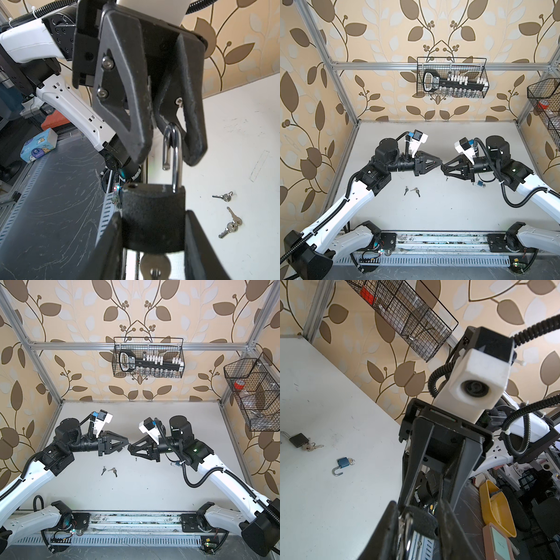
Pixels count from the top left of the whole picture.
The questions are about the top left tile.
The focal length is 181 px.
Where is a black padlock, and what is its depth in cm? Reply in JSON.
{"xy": [153, 218], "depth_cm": 8.8}
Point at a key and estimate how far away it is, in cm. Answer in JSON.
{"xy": [155, 267], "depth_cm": 8.9}
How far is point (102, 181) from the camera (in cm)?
56.5
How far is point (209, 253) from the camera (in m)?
0.07
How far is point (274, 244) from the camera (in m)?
0.32
